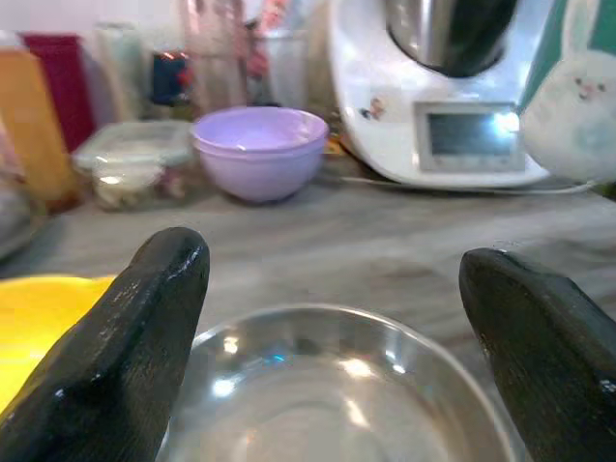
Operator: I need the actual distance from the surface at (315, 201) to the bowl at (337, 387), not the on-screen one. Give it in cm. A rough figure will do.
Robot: 25 centimetres.
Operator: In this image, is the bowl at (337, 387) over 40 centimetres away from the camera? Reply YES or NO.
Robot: NO.
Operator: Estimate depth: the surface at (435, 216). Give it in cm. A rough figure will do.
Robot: 40 centimetres.
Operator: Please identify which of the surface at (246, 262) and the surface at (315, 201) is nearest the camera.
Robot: The surface at (246, 262).
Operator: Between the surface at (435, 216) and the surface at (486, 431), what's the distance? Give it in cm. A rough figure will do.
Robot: 26 centimetres.
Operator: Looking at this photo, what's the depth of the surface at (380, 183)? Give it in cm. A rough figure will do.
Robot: 46 centimetres.
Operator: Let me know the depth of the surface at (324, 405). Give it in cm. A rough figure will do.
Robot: 20 centimetres.
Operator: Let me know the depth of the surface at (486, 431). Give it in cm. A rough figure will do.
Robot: 16 centimetres.
